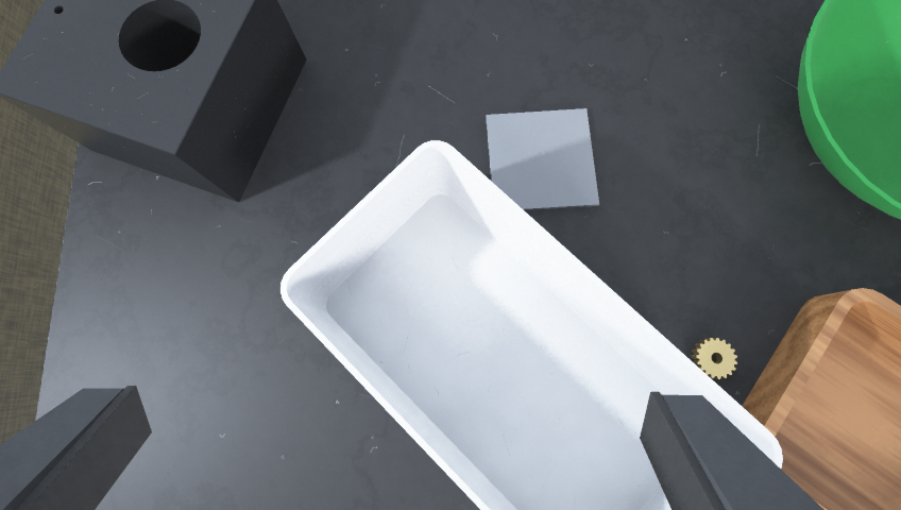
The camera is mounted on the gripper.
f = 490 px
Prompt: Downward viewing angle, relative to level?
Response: 77°.

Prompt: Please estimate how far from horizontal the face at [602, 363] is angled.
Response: 0°.

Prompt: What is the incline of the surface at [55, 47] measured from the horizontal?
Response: 0°.

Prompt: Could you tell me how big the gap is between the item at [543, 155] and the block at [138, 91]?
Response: 13.8 cm.

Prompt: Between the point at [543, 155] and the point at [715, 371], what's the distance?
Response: 17.4 cm.

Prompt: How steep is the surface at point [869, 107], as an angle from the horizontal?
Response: 0°.

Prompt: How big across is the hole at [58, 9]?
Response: 0.5 cm.

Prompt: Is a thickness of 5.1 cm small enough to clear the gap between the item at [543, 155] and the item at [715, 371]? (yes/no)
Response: Yes.

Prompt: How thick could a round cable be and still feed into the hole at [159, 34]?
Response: 4.6 cm.

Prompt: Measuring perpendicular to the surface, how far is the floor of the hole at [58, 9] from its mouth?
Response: 0.4 cm.

